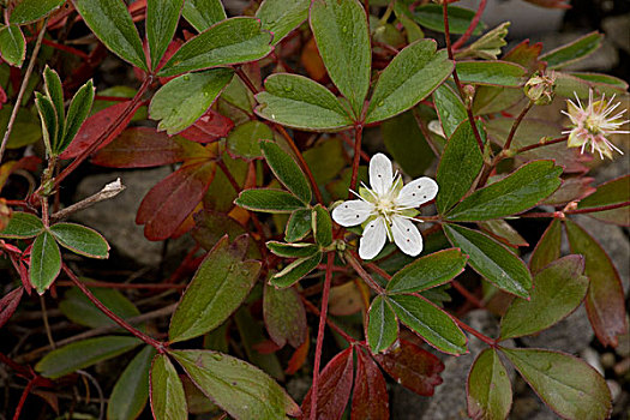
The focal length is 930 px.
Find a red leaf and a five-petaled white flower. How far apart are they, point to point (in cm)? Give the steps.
Red leaf: pixel (147, 149), depth ≈ 11.8 cm
Five-petaled white flower: pixel (387, 209), depth ≈ 10.5 cm
Difference across the image ≈ 3.1 cm
Depth difference = 11.8 - 10.5 = 1.3 cm
Straight-line distance = √(difference across the image² + depth difference²) = √(3.1² + 1.3²) = 3.4 cm
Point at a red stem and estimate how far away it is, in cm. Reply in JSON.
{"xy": [112, 313], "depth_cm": 10.5}
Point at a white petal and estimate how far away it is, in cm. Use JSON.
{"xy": [372, 239], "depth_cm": 10.4}
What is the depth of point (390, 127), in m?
0.133
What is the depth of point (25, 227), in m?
0.102
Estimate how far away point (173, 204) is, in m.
0.120
